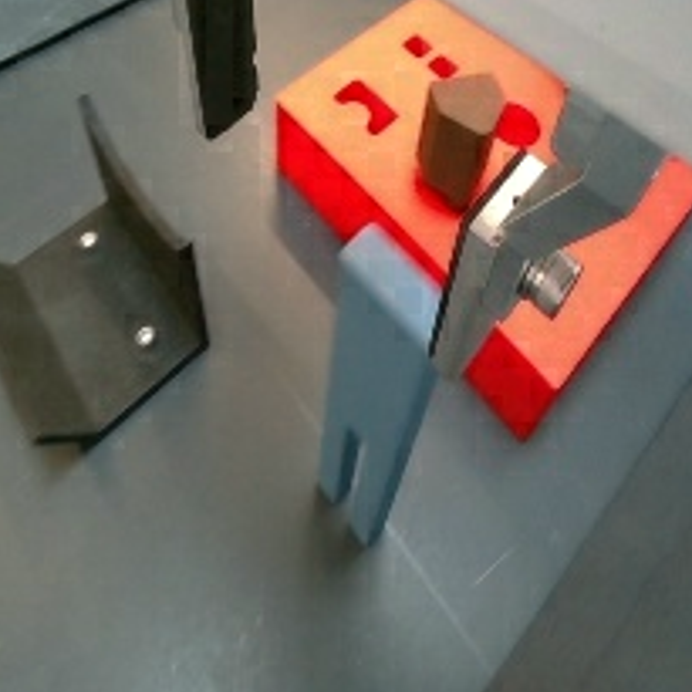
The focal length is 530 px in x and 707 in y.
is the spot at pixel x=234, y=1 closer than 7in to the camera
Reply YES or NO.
YES
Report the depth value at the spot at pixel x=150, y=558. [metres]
0.275
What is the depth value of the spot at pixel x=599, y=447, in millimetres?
327
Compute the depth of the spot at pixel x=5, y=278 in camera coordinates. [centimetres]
31.7
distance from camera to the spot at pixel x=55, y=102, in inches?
16.1
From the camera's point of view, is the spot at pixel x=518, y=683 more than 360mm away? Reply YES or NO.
NO
